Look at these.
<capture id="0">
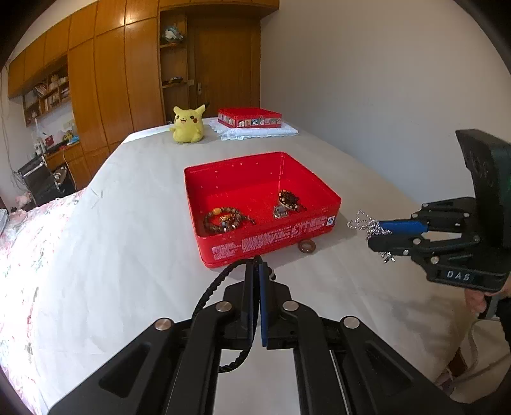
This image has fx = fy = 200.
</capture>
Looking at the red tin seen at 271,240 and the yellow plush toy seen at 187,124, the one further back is the yellow plush toy.
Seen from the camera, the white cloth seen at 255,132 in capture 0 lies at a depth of 76cm.
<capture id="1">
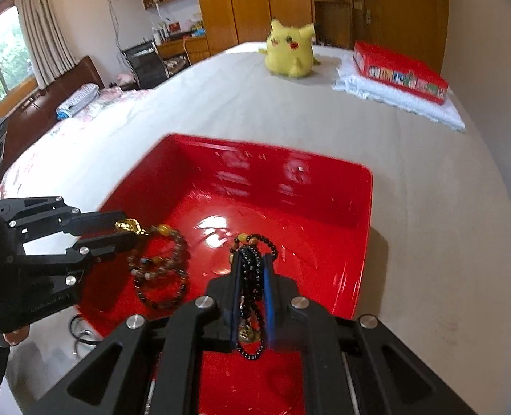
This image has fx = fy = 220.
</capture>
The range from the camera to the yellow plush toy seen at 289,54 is 43cm.
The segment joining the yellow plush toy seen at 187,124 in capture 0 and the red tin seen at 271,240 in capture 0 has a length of 60cm.
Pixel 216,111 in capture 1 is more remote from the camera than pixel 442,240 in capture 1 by 22cm.
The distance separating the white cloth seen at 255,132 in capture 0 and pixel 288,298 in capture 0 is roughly 78cm.
